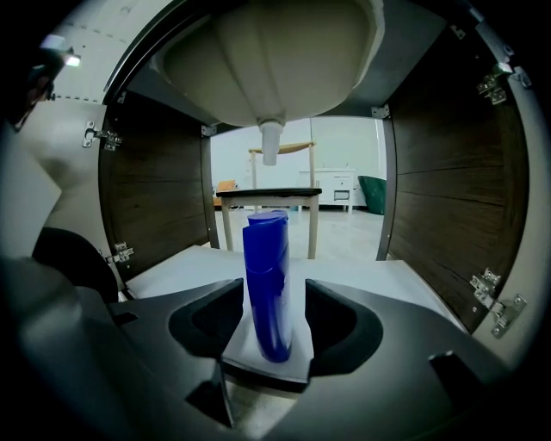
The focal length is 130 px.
pixel column 362, row 133 distance to camera (m): 2.18
camera-to-pixel column 338, row 129 distance (m): 2.30
distance camera to the pale shelf @ column 369, row 278 (m): 0.24
